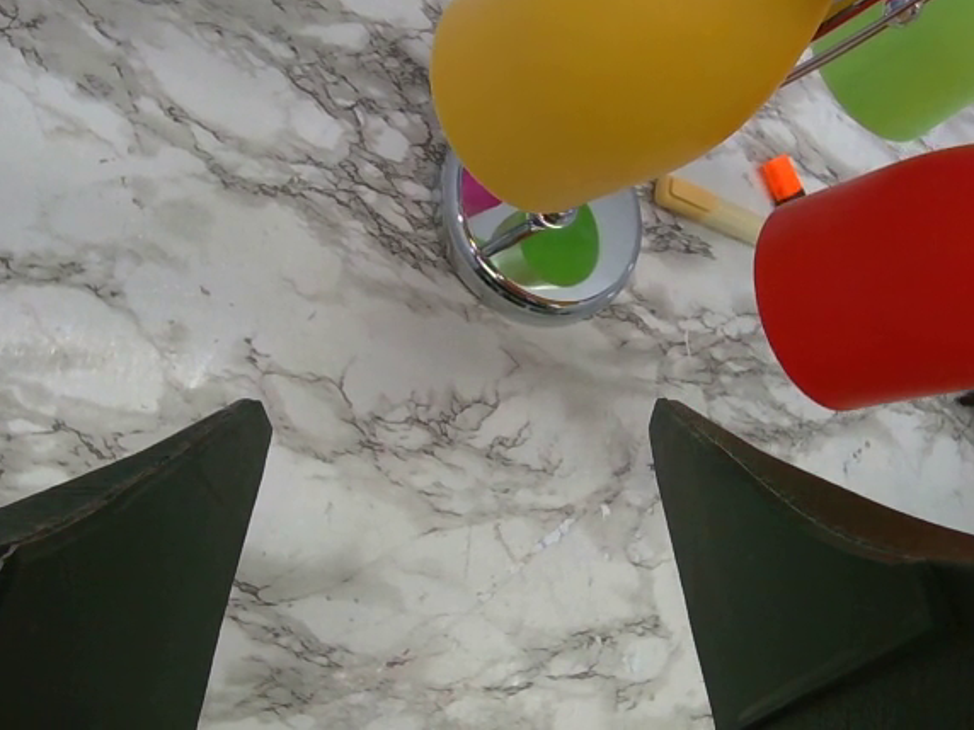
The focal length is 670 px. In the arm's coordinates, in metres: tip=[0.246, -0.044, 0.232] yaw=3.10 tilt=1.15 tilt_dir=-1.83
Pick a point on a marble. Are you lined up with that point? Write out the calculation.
Marble: at (189, 138)
Spot straight below the gripper: (287, 453)
Error right in the picture ~ -0.063 m
Error up in the picture ~ 0.163 m
Picture right, in the arm's axes = (cos(yaw), sin(yaw)) = (cos(3.10), sin(3.10)) = (-0.999, 0.042)
Picture up, in the arm's axes = (-sin(yaw), cos(yaw)) = (-0.042, -0.999)
Move = error right * picture right + error up * picture up = -0.063 * (-0.999, 0.042) + 0.163 * (-0.042, -0.999) = (0.056, -0.165) m
Goal = tip + move = (0.246, -0.044) + (0.056, -0.165) = (0.302, -0.209) m
Length of the move = sqrt(0.056**2 + (-0.165)**2) = 0.174 m
Lined up (within 0.02 m)? 0.174 >= 0.02, so no
